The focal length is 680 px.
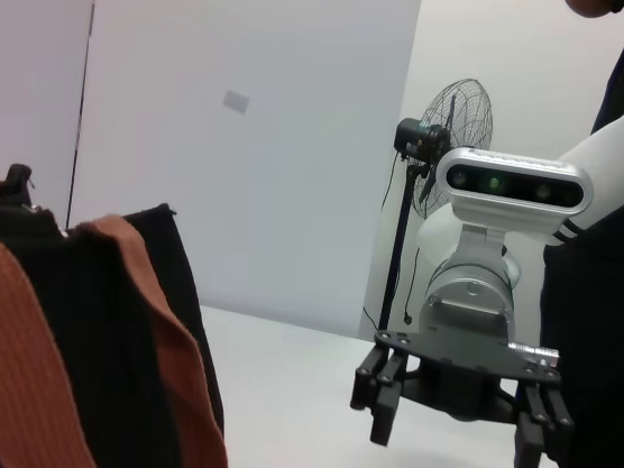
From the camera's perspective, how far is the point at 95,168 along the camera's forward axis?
0.88 metres

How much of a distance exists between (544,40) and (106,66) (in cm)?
185.2

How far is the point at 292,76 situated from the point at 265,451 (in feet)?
1.56

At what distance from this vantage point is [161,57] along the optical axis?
33.46 inches

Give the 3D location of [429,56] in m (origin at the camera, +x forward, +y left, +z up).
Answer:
(2.361, -0.402, 0.610)

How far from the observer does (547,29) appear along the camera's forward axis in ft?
7.61

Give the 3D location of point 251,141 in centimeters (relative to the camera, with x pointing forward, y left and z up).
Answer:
(85.4, 7.5, 11.5)

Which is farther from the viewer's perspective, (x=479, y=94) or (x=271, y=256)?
(x=479, y=94)

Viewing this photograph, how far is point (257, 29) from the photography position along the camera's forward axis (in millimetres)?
832

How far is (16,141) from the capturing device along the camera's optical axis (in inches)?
29.39

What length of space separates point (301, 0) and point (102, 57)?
257 mm

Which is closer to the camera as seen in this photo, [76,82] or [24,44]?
[24,44]

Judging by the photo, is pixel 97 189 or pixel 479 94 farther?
pixel 479 94

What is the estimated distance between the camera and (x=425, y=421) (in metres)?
0.64

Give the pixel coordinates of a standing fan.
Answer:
(436, 134)

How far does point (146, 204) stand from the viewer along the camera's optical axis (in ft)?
2.87

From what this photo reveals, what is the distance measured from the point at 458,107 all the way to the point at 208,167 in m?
1.68

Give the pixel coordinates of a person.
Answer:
(621, 246)

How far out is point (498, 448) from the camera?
611mm
